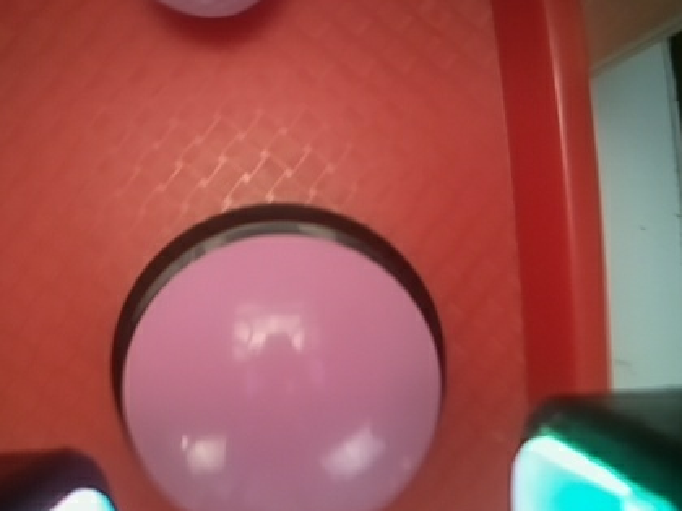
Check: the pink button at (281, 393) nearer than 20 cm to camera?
yes
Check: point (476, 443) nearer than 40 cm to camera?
yes
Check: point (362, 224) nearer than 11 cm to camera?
no
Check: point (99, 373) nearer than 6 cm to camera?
no
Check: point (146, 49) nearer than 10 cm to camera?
no
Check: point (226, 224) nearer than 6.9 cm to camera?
no
